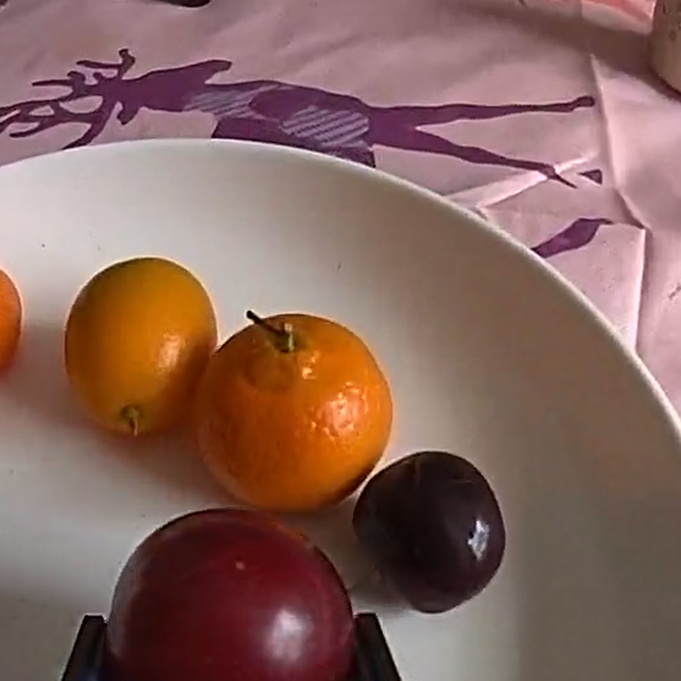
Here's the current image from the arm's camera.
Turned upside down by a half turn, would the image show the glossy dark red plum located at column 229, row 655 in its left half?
no

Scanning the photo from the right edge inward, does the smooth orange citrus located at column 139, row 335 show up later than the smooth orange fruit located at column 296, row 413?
yes

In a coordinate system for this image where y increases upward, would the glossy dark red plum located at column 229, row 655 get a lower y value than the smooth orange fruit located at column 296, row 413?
yes

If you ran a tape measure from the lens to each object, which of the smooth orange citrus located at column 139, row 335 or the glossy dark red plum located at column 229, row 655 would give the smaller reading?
the glossy dark red plum

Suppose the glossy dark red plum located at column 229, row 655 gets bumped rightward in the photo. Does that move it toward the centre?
yes

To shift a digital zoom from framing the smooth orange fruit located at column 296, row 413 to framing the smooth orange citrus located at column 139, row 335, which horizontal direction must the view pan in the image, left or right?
left

